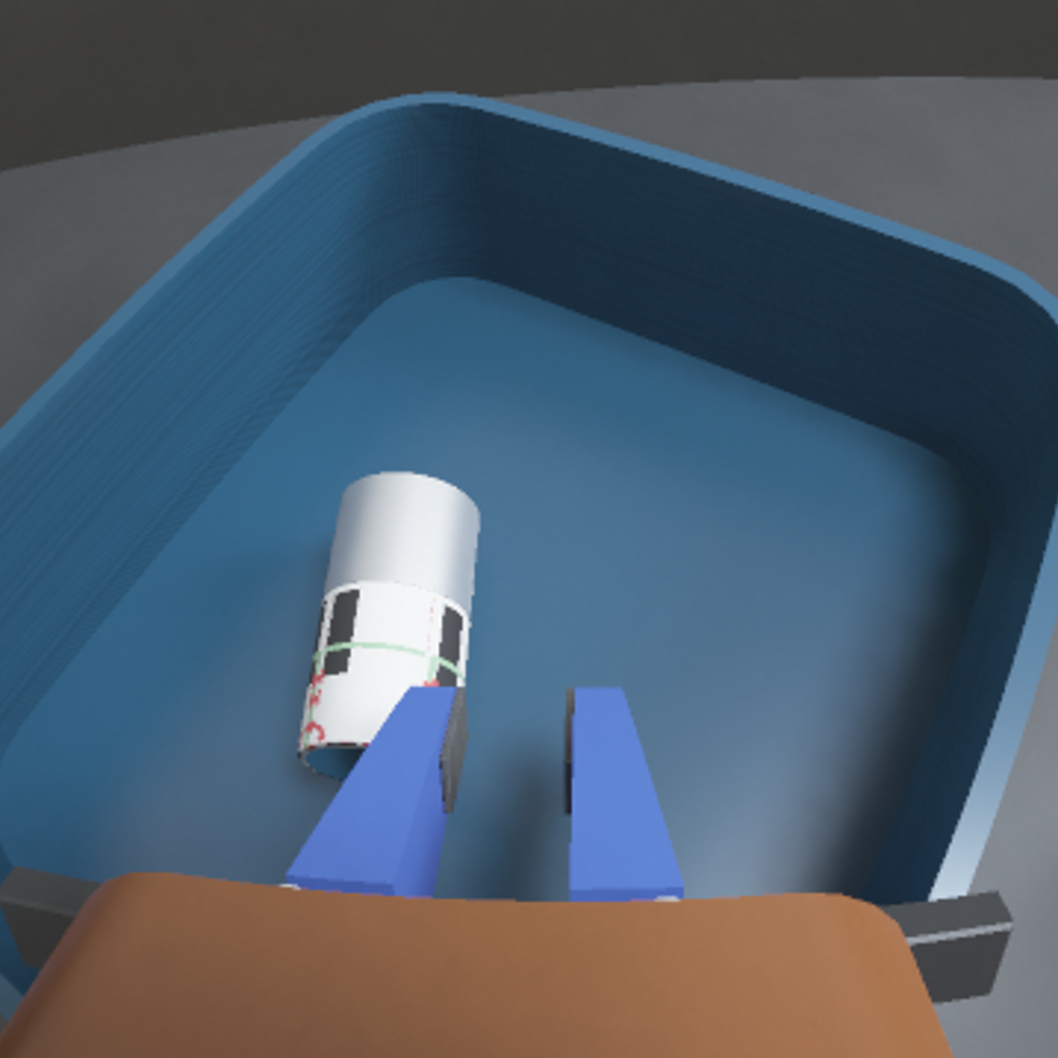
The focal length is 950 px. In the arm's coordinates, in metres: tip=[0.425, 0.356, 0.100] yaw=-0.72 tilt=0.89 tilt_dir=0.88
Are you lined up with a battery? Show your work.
Battery: pixel (387, 611)
Where the gripper would land if it went straight down: (533, 771)
Gap right in the image ≈ -0.022 m
Gap up in the image ≈ 0.019 m
Image right, in the arm's axes = (cos(yaw), sin(yaw)) = (cos(-0.72), sin(-0.72)) = (0.752, -0.659)
Image up, in the arm's axes = (-sin(yaw), cos(yaw)) = (0.659, 0.752)
Move = gap right × image right + gap up × image up = -0.022 × (0.752, -0.659) + 0.019 × (0.659, 0.752) = (-0.004, 0.029) m
New position = tip + move = (0.425, 0.356) + (-0.004, 0.029) = (0.421, 0.385) m
Length of the move = √((-0.004)² + 0.029²) = 0.029 m
Lined up (within 0.02 m)? 0.029 ≥ 0.02, so no
